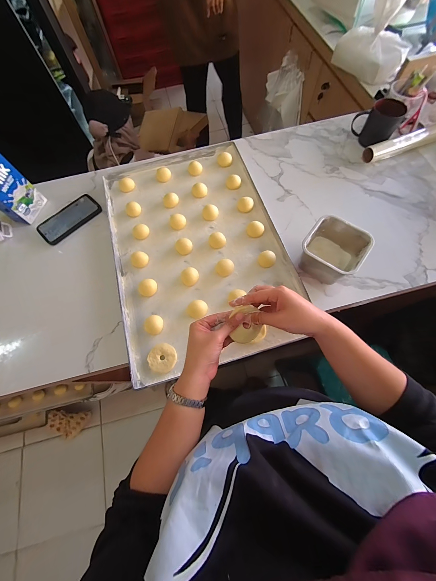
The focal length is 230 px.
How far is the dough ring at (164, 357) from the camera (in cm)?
48.8
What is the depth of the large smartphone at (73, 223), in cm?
64.4
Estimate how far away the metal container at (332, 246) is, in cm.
52.1
